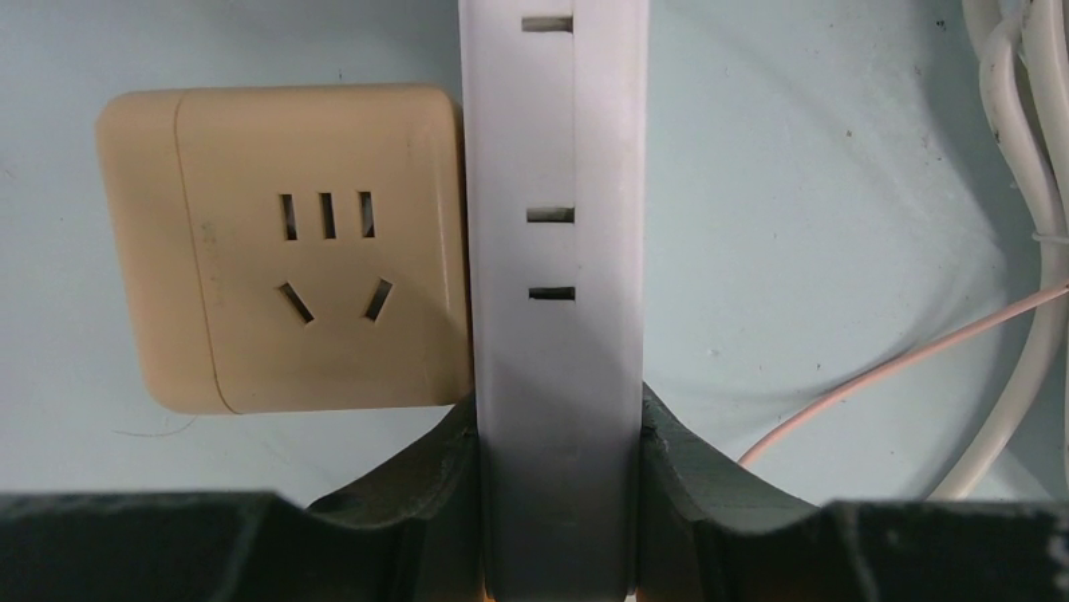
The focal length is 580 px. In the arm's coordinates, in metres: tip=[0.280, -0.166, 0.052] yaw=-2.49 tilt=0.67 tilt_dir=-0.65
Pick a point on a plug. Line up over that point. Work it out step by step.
Plug: pixel (286, 187)
Going straight down, the gripper lands at: (565, 396)
Offset right in the picture ≈ -0.033 m
Offset up in the picture ≈ 0.053 m
Picture right, in the arm's axes = (cos(yaw), sin(yaw)) = (cos(-2.49), sin(-2.49)) = (-0.795, -0.606)
Picture up, in the arm's axes = (-sin(yaw), cos(yaw)) = (0.606, -0.795)
Move = offset right · picture right + offset up · picture up = -0.033 · (-0.795, -0.606) + 0.053 · (0.606, -0.795) = (0.058, -0.022) m
Target = tip + move = (0.280, -0.166) + (0.058, -0.022) = (0.338, -0.188) m
Length of the move = √(0.058² + (-0.022)²) = 0.062 m
Lined up to begin with (within 0.02 m)? 0.062 ≥ 0.02, so no
